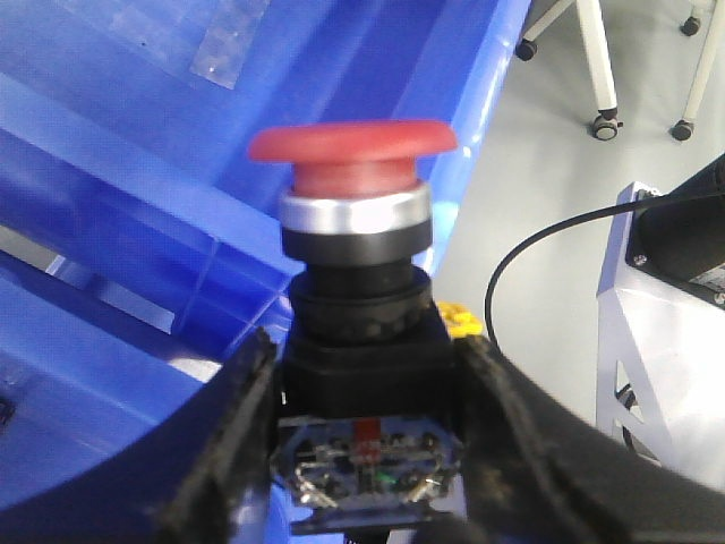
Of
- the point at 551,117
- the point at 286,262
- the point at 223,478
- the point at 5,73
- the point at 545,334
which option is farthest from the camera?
the point at 551,117

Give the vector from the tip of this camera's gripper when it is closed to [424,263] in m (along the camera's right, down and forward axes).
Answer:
(0.021, -0.028, 0.073)

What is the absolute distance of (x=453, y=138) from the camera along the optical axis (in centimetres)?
10.3

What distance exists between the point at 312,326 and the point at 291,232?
0.019 metres

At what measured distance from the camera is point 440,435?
10.8cm

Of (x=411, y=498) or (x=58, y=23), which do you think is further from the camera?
(x=58, y=23)

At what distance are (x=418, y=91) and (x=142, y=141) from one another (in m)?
0.183

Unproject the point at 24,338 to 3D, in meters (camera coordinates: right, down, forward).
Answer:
(-0.085, 0.022, 0.141)

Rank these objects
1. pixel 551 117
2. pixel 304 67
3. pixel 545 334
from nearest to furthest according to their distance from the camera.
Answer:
1. pixel 304 67
2. pixel 545 334
3. pixel 551 117

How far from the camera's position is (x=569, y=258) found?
129.7 cm

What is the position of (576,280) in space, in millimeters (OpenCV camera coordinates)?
(485, 71, 1277)

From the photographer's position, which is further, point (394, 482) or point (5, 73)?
point (5, 73)

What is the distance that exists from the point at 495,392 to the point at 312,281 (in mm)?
41

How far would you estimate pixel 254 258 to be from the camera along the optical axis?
0.177m

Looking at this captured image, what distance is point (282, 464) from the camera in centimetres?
10.6

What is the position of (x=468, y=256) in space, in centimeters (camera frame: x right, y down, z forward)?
(23.1, 1.6, 122.3)

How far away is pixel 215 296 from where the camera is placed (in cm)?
22.6

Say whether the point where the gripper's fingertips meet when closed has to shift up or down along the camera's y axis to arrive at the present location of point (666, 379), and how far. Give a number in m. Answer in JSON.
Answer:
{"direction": "down", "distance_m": 0.063}

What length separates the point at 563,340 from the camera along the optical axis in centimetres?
120.6

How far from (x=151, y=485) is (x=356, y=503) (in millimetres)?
57

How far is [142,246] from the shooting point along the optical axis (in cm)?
21.0

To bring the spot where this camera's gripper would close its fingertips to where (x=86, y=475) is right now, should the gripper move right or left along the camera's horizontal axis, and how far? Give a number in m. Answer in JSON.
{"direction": "left", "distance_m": 0.032}

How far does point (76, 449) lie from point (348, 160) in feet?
0.767

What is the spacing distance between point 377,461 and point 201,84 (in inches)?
12.31

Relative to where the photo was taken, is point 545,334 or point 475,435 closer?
point 475,435

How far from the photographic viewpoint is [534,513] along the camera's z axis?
0.219 ft

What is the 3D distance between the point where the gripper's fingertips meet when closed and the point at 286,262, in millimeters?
72
